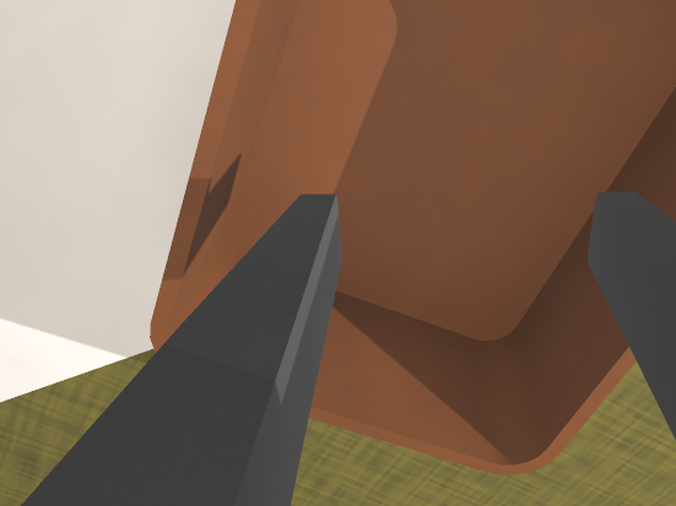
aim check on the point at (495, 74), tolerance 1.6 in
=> Yes.
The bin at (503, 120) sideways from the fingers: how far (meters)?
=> Right by 0.018 m.
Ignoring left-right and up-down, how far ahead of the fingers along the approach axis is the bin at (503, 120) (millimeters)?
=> 72 mm.
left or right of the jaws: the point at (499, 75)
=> Right.
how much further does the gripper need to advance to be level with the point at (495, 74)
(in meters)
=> 0.072 m.
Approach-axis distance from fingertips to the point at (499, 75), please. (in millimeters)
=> 72 mm.
